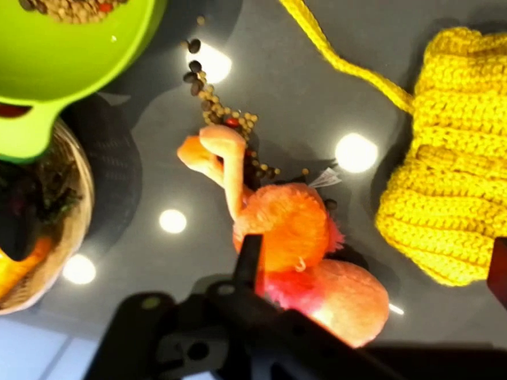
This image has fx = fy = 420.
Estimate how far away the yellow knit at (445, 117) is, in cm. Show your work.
Real size ~ 18.8 cm
Endpoints: (427, 272), (456, 27)
Apparent size = sqrt((456 - 427)**2 + (272 - 27)**2) = 247 px
Depth = focal length * real size / apparent size = 420 * 18.8 / 247 = 32.0 cm
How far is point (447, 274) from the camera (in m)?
0.342
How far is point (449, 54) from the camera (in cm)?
30.0
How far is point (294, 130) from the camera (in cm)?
35.2
